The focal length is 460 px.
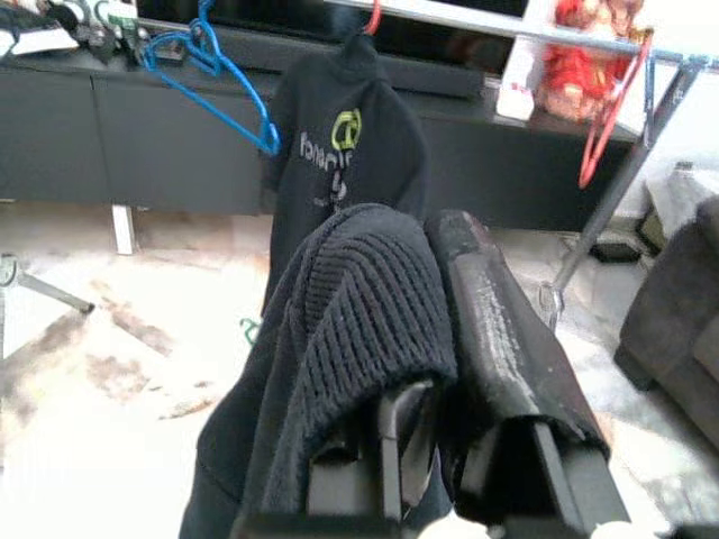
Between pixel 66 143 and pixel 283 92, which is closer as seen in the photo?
pixel 283 92

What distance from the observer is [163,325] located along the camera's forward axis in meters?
1.14

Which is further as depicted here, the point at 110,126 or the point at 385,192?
the point at 110,126

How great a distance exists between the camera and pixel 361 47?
2.001ft

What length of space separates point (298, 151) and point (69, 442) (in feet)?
2.34

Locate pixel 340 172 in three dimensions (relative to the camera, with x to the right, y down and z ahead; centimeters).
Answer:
(-3.0, -13.7, 69.6)

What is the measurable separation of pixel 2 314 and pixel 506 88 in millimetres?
1286

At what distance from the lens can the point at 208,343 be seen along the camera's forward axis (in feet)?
3.69

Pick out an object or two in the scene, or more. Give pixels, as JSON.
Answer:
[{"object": "black knitted garment", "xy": [360, 325]}]

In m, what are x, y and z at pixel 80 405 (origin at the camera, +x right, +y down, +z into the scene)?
(-0.578, 0.297, 0.936)

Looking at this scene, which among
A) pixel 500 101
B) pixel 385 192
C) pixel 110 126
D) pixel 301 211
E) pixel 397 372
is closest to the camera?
pixel 397 372

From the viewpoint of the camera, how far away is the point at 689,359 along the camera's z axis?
1098mm

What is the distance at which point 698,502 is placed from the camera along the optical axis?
102.8 cm

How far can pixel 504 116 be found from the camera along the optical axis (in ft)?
4.18

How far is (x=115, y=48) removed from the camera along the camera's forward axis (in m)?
1.05

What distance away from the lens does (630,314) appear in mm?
1277

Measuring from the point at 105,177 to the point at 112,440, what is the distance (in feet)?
1.97
